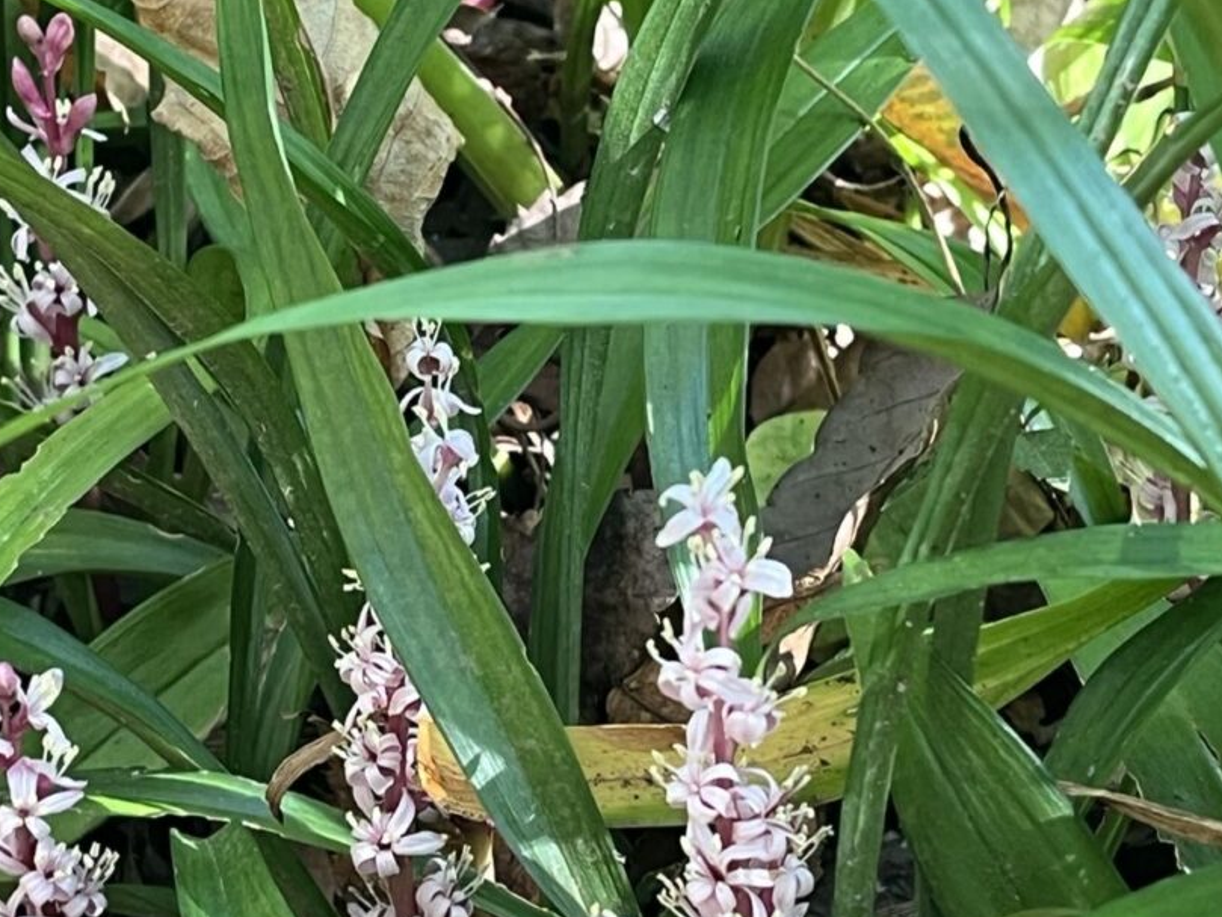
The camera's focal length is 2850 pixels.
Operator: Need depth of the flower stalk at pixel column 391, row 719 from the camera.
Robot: 41.3 centimetres.
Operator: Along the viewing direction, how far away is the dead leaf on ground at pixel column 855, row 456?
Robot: 51.4 centimetres.
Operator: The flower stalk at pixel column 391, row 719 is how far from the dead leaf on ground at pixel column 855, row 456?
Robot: 13.6 centimetres.
